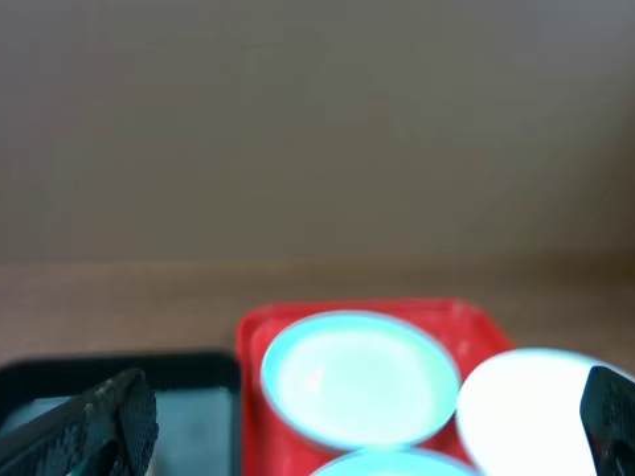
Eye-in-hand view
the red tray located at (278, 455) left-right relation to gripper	Left
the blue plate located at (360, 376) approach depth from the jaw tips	251 millimetres
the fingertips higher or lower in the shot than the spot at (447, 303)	Lower
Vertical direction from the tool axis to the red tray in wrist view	Down
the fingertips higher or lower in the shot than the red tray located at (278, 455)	Higher
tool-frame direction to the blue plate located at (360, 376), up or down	Down
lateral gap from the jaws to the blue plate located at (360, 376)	Left: 8 millimetres
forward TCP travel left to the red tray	152 millimetres
